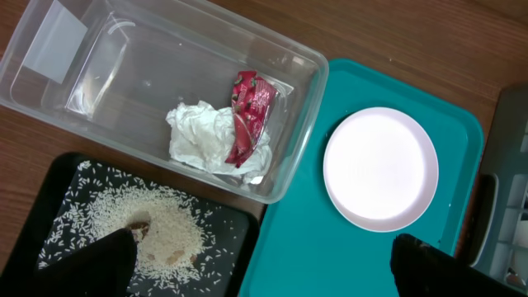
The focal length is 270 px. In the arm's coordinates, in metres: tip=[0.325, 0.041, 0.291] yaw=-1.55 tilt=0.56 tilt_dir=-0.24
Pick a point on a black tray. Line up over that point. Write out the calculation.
Black tray: pixel (232, 222)
Spot straight below the gripper: (233, 193)
Gap right in the image ≈ 0.003 m
Gap up in the image ≈ -0.046 m
Image right, in the arm's axes = (cos(yaw), sin(yaw)) = (cos(-1.55), sin(-1.55)) = (0.021, -1.000)
Image up, in the arm's axes = (-sin(yaw), cos(yaw)) = (1.000, 0.021)
Move = gap right × image right + gap up × image up = 0.003 × (0.021, -1.000) + (-0.046) × (1.000, 0.021) = (-0.046, -0.004) m
Target = tip + move = (0.325, 0.041) + (-0.046, -0.004) = (0.279, 0.037) m
Length of the move = √((-0.046)² + (-0.004)²) = 0.046 m
Lined up to begin with (within 0.02 m)? 0.046 ≥ 0.02, so no
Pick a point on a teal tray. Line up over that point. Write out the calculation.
Teal tray: pixel (319, 258)
Spot straight below the gripper: (233, 193)
Gap right in the image ≈ 0.133 m
Gap up in the image ≈ -0.102 m
Image right, in the arm's axes = (cos(yaw), sin(yaw)) = (cos(-1.55), sin(-1.55)) = (0.021, -1.000)
Image up, in the arm's axes = (-sin(yaw), cos(yaw)) = (1.000, 0.021)
Move = gap right × image right + gap up × image up = 0.133 × (0.021, -1.000) + (-0.102) × (1.000, 0.021) = (-0.099, -0.135) m
Target = tip + move = (0.325, 0.041) + (-0.099, -0.135) = (0.226, -0.094) m
Length of the move = √((-0.099)² + (-0.135)²) = 0.167 m
Lined up to begin with (within 0.02 m)? 0.167 ≥ 0.02, so no
